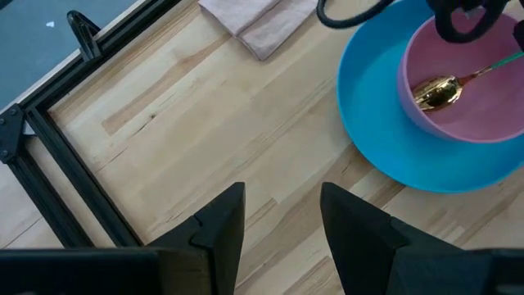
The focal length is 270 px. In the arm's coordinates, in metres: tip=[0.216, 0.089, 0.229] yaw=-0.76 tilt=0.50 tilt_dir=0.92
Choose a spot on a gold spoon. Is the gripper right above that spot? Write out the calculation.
Gold spoon: at (437, 93)
Spot straight below the gripper: (283, 191)
Error right in the image ~ 0.188 m
Error up in the image ~ 0.118 m
Image right, in the arm's axes = (cos(yaw), sin(yaw)) = (cos(-0.76), sin(-0.76)) = (0.725, -0.689)
Image up, in the arm's axes = (-sin(yaw), cos(yaw)) = (0.689, 0.725)
Move = error right * image right + error up * image up = 0.188 * (0.725, -0.689) + 0.118 * (0.689, 0.725) = (0.218, -0.044) m
Goal = tip + move = (0.216, 0.089) + (0.218, -0.044) = (0.434, 0.045) m
Distance to move = sqrt(0.218**2 + (-0.044)**2) = 0.222 m
Lined up (within 0.02 m)? 0.222 >= 0.02, so no
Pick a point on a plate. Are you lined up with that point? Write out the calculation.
Plate: at (437, 165)
Spot straight below the gripper: (283, 191)
Error right in the image ~ 0.200 m
Error up in the image ~ 0.034 m
Image right, in the arm's axes = (cos(yaw), sin(yaw)) = (cos(-0.76), sin(-0.76)) = (0.725, -0.689)
Image up, in the arm's axes = (-sin(yaw), cos(yaw)) = (0.689, 0.725)
Move = error right * image right + error up * image up = 0.200 * (0.725, -0.689) + 0.034 * (0.689, 0.725) = (0.168, -0.113) m
Goal = tip + move = (0.216, 0.089) + (0.168, -0.113) = (0.384, -0.024) m
Distance to move = sqrt(0.168**2 + (-0.113)**2) = 0.202 m
Lined up (within 0.02 m)? 0.202 >= 0.02, so no
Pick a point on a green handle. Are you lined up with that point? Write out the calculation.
Green handle: at (501, 62)
Spot straight below the gripper: (283, 191)
Error right in the image ~ 0.250 m
Error up in the image ~ 0.146 m
Image right, in the arm's axes = (cos(yaw), sin(yaw)) = (cos(-0.76), sin(-0.76)) = (0.725, -0.689)
Image up, in the arm's axes = (-sin(yaw), cos(yaw)) = (0.689, 0.725)
Move = error right * image right + error up * image up = 0.250 * (0.725, -0.689) + 0.146 * (0.689, 0.725) = (0.282, -0.066) m
Goal = tip + move = (0.216, 0.089) + (0.282, -0.066) = (0.498, 0.023) m
Distance to move = sqrt(0.282**2 + (-0.066)**2) = 0.290 m
Lined up (within 0.02 m)? 0.290 >= 0.02, so no
